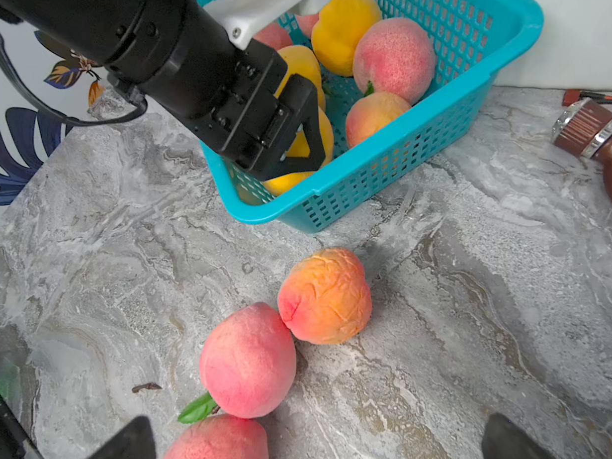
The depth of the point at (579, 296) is 9.3 in.
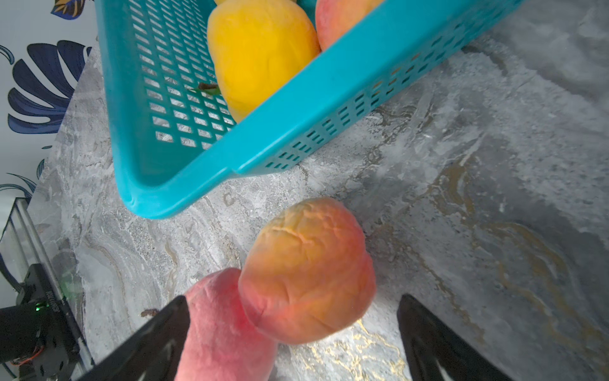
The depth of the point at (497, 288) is 4.6 in.
